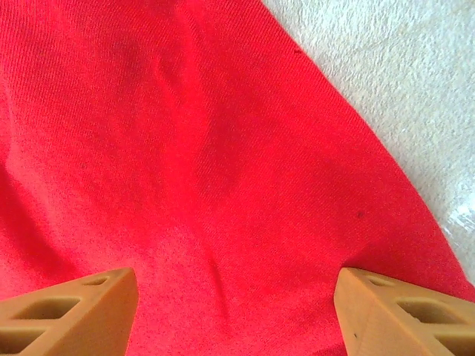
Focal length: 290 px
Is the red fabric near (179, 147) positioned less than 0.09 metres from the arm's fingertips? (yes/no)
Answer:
Yes
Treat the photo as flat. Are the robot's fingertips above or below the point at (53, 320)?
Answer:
Above
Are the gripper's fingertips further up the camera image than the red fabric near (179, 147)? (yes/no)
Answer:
No
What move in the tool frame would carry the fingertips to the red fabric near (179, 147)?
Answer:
Left: 0.019 metres, then up: 0.039 metres, then forward: 0.019 metres
